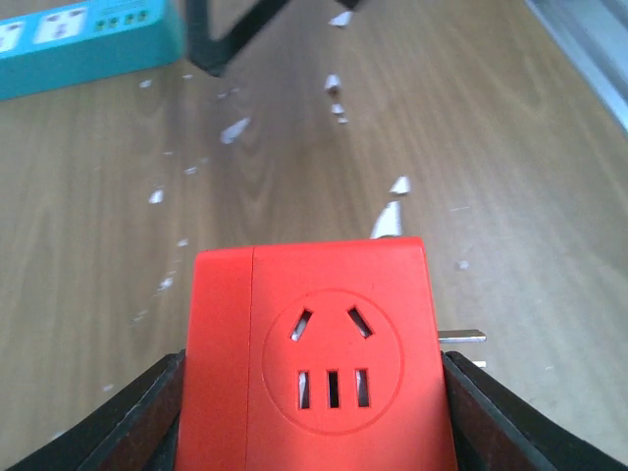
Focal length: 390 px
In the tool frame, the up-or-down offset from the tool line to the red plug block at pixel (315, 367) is 1.0 centimeters up.
